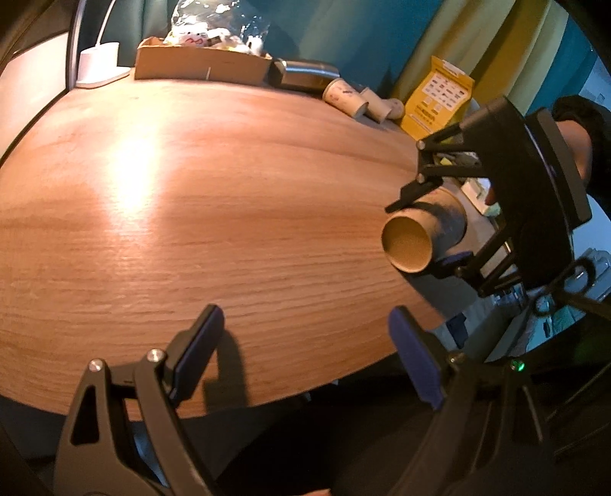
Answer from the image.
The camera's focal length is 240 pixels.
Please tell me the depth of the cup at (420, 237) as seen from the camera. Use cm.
about 18.1cm
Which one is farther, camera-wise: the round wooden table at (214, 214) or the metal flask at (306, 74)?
the metal flask
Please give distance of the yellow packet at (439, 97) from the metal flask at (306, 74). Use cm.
about 36.6cm
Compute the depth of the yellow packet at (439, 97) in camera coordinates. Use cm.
about 45.5cm
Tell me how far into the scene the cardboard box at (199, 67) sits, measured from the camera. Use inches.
about 11.6in
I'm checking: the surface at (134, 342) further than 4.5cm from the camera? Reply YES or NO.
YES
